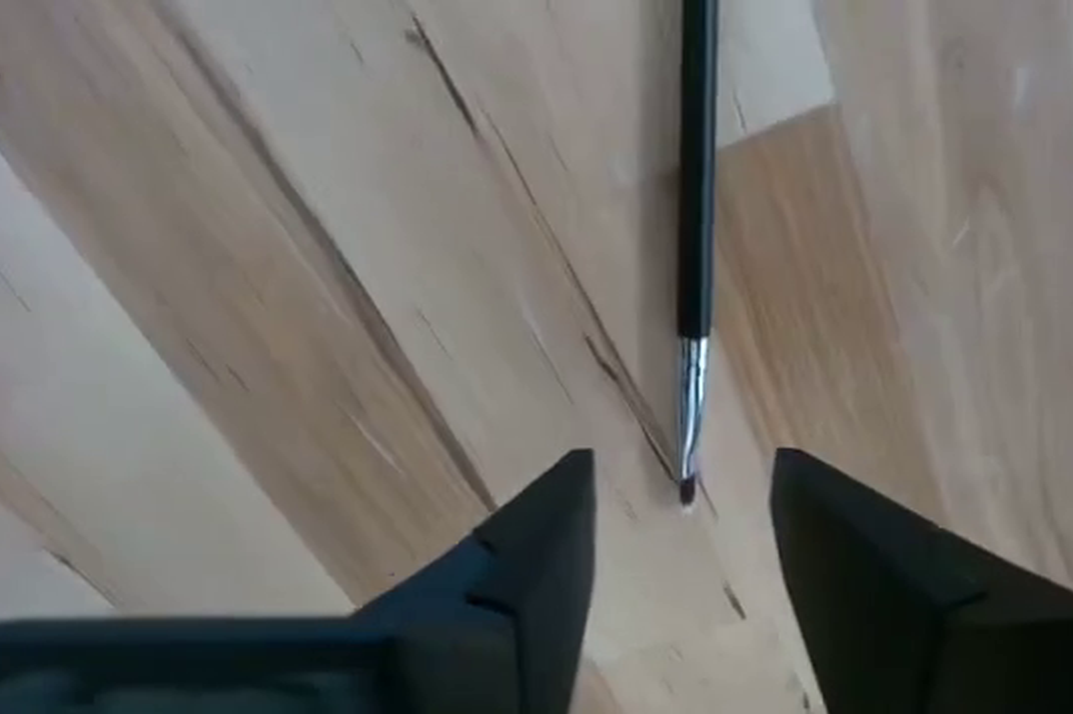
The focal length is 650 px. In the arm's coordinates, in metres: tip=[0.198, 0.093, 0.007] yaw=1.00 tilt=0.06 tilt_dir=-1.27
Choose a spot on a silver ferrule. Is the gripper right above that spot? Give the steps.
Silver ferrule: pixel (691, 347)
Where the gripper would land: (689, 411)
Offset right in the picture ≈ -0.001 m
Offset up in the picture ≈ 0.014 m
Picture right, in the arm's axes = (cos(yaw), sin(yaw)) = (cos(1.00), sin(1.00)) = (0.540, 0.841)
Picture up, in the arm's axes = (-sin(yaw), cos(yaw)) = (-0.841, 0.540)
Move = offset right × picture right + offset up × picture up = -0.001 × (0.540, 0.841) + 0.014 × (-0.841, 0.540) = (-0.012, 0.007) m
Goal = tip + move = (0.198, 0.093) + (-0.012, 0.007) = (0.186, 0.100) m
Distance to move = √((-0.012)² + 0.007²) = 0.014 m
Lined up (within 0.02 m)? 0.014 < 0.02, so yes
